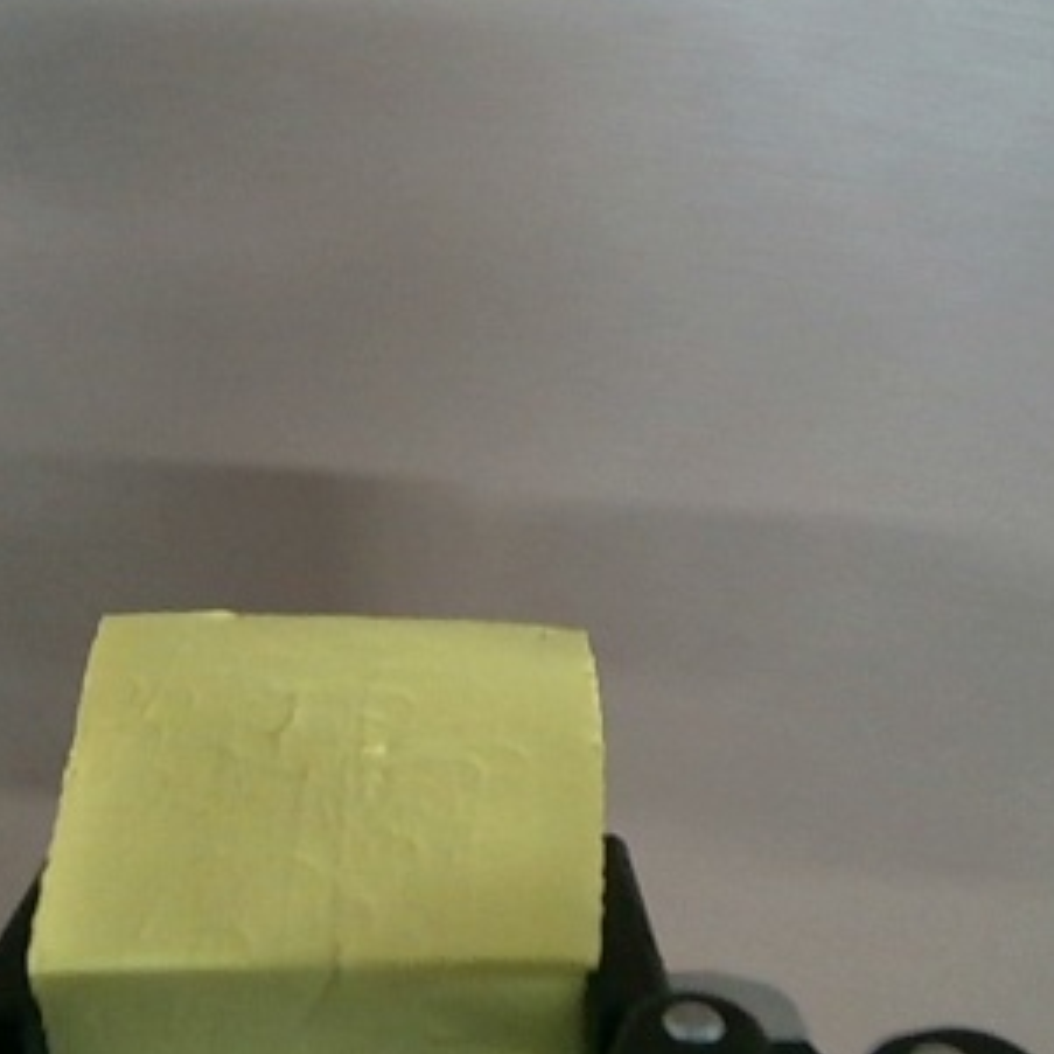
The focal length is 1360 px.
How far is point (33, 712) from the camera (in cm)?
27.2
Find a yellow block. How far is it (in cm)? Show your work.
Location: (316, 936)
Edge pixels: (36, 924), (597, 924)
Apparent size = 597 - 36 = 561 px
Real size: about 5.1 cm
Depth = focal length * real size / apparent size = 1360 * 5.1 / 561 = 12.4 cm
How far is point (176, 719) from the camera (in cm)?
13.7
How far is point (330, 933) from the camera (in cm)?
12.2
